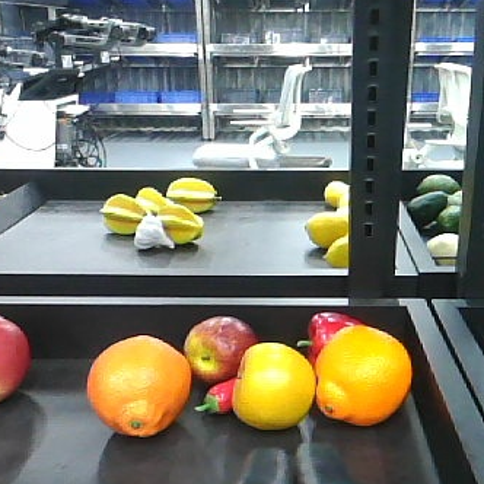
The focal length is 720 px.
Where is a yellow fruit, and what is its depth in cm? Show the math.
Pixel: (273, 385)
Edges: (266, 429), (283, 345)
Size in the image = sqrt((283 - 266)^2 + (429 - 345)^2) = 86 px
Actual size ≈ 8.1 cm
Depth = focal length * actual size / size in the image = 720 * 8.1 / 86 = 67.8 cm
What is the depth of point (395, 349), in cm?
68.7
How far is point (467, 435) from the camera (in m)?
0.559
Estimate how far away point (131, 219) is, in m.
1.338
